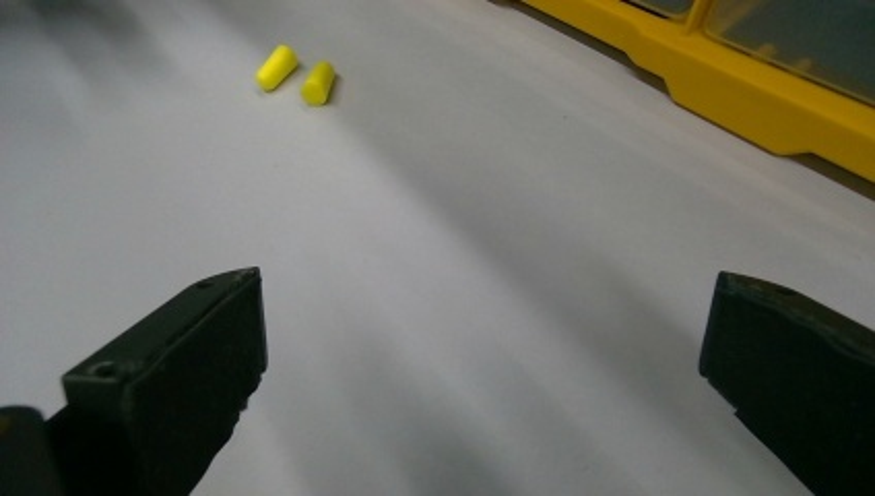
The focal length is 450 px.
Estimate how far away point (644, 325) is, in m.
0.14
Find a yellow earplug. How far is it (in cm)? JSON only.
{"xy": [281, 63], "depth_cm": 22.7}
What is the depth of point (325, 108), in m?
0.22
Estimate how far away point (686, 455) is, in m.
0.12
